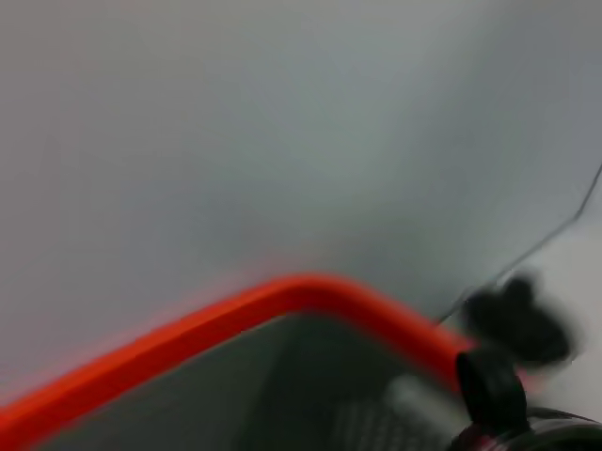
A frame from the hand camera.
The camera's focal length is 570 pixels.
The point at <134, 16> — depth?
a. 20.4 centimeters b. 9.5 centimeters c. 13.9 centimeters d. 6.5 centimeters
a
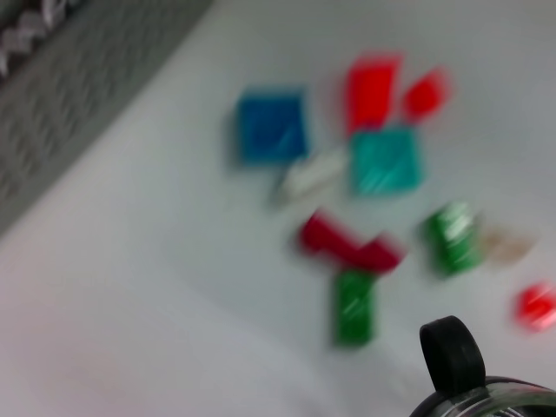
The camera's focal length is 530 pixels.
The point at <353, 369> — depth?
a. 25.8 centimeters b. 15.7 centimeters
a
